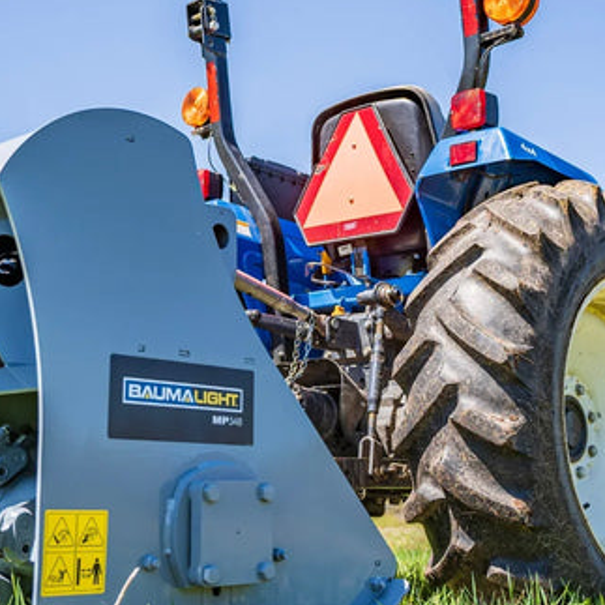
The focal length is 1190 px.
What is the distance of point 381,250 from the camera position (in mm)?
4422

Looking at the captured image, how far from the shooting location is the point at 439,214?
4047mm

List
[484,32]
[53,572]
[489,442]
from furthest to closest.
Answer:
1. [484,32]
2. [489,442]
3. [53,572]

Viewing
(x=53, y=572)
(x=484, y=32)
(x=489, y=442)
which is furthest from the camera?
(x=484, y=32)

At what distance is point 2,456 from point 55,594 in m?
0.47

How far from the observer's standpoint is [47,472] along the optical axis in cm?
225

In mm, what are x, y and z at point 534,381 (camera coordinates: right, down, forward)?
(591, 202, 3153)

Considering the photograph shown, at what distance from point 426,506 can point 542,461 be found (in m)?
0.31

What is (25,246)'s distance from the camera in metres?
2.35

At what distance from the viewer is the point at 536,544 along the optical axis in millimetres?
3159

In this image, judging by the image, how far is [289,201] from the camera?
511cm

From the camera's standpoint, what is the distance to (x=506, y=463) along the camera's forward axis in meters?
3.10

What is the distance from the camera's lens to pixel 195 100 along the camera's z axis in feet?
16.4

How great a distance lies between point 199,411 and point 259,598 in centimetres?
46

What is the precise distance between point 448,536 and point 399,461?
25 cm

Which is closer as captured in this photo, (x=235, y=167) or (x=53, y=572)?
(x=53, y=572)

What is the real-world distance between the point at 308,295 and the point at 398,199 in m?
0.46

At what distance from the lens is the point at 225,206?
14.8 feet

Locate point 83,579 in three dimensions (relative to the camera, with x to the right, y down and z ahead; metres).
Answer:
(-0.43, 0.54, 2.30)

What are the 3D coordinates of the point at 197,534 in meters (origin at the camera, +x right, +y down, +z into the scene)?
(-0.22, 0.49, 2.50)

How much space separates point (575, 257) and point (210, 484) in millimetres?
1401

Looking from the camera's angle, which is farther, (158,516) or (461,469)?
(461,469)

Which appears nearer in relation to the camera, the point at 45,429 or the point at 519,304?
the point at 45,429
